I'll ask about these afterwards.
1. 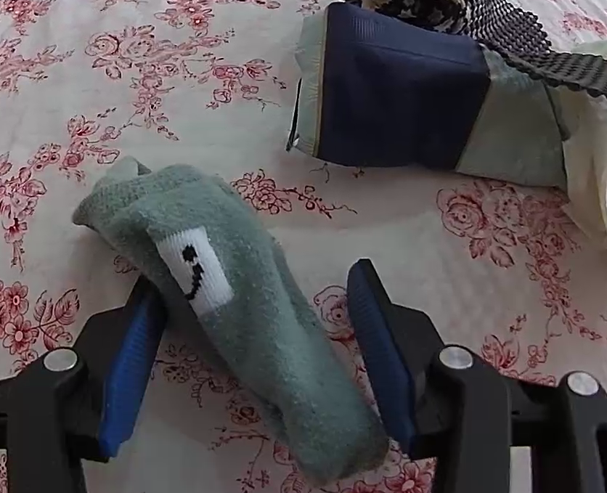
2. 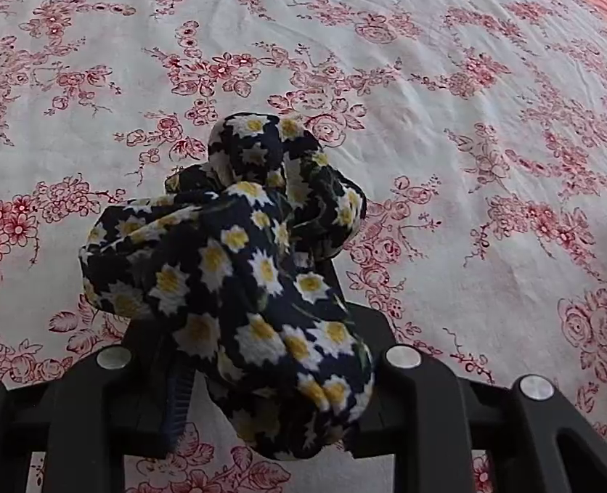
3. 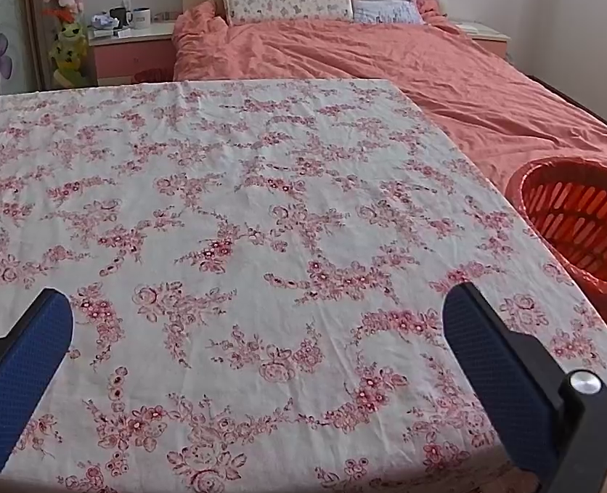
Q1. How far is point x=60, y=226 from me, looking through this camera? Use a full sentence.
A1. The estimated depth of point x=60, y=226 from the camera is 35.1 cm.

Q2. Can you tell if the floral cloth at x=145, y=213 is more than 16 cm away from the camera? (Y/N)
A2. Y

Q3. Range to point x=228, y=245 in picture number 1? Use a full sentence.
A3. The camera is separated from point x=228, y=245 in picture number 1 by 9.7 cm.

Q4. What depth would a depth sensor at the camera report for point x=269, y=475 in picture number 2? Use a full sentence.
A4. Measured from the camera, point x=269, y=475 in picture number 2 is 10.9 cm away.

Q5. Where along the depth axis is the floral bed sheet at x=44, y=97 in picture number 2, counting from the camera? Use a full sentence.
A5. The distance from the camera to the floral bed sheet at x=44, y=97 in picture number 2 is 15.6 cm.

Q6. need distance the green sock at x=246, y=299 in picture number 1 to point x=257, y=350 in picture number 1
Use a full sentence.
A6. In the real scene, the green sock at x=246, y=299 in picture number 1 and point x=257, y=350 in picture number 1 are separated by 1.1 cm, point to point.

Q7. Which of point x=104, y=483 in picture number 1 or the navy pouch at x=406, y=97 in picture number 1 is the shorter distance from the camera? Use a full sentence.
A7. For point x=104, y=483 in picture number 1 versus the navy pouch at x=406, y=97 in picture number 1, closer to the camera is point x=104, y=483 in picture number 1.

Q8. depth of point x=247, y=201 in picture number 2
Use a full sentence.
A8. In camera coordinates, point x=247, y=201 in picture number 2 has a depth of 8.1 cm.

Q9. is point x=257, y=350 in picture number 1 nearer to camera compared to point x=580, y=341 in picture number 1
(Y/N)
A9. Y

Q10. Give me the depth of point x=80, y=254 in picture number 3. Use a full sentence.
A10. The camera's distance to point x=80, y=254 in picture number 3 comes out to 33.0 cm.

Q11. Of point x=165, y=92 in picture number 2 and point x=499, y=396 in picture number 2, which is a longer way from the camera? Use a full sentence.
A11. Between point x=499, y=396 in picture number 2 and point x=165, y=92 in picture number 2, the one that lies farther from the camera is point x=165, y=92 in picture number 2.

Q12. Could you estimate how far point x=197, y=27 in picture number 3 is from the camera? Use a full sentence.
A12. Point x=197, y=27 in picture number 3 is at a depth of 180.1 cm.

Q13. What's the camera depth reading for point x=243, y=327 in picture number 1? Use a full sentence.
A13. Along the camera's viewing axis, point x=243, y=327 in picture number 1 is 9.5 cm out.

